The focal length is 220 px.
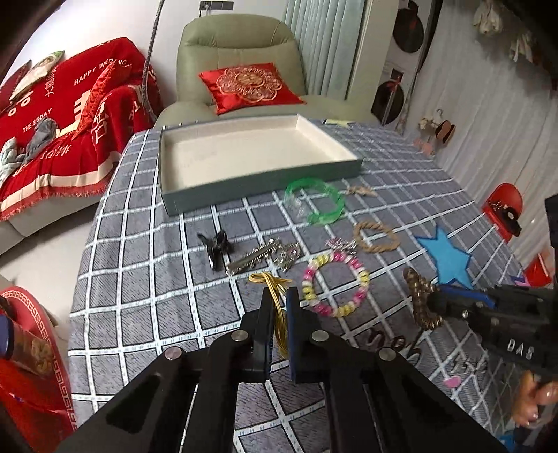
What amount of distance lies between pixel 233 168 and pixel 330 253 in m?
0.18

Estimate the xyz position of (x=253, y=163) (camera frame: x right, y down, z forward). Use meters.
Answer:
(-0.043, -0.114, 0.311)

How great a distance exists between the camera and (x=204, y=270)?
0.19 metres

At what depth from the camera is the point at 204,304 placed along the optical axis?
0.557 ft

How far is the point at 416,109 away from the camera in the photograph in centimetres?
175.8

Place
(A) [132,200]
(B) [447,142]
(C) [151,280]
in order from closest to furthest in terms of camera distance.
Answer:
(C) [151,280] → (A) [132,200] → (B) [447,142]

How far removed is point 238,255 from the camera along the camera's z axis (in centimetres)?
20.6

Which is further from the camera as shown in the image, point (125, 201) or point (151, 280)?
point (125, 201)

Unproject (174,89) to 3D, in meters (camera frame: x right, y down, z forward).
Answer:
(-0.779, -1.087, 1.151)

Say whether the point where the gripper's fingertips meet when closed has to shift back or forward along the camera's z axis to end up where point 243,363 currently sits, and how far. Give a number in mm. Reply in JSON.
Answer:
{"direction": "back", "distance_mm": 66}

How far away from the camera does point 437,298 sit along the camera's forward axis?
13.2 cm

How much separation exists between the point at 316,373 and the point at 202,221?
20.5cm

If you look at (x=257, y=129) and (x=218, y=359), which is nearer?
(x=218, y=359)

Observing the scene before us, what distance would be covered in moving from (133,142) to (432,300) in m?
0.54

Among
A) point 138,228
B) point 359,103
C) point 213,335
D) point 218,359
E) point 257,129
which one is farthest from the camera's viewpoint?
point 359,103

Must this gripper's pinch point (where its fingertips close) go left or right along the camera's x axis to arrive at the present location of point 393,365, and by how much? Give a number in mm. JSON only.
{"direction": "right", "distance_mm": 37}

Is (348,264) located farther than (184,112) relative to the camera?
No

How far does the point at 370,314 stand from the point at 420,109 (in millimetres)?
2609

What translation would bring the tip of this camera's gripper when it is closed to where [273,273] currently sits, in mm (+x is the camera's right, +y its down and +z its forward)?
(-7, -2, 68)

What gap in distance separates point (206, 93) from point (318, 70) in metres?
0.72

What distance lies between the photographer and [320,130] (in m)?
0.38

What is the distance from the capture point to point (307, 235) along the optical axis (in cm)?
23.4

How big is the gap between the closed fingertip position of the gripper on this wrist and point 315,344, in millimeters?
61

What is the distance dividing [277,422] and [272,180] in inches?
9.84

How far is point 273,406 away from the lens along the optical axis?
123 mm

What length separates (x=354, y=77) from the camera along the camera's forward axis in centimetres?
100.4

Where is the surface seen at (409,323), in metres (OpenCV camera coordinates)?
(0.128, 0.085, 0.176)
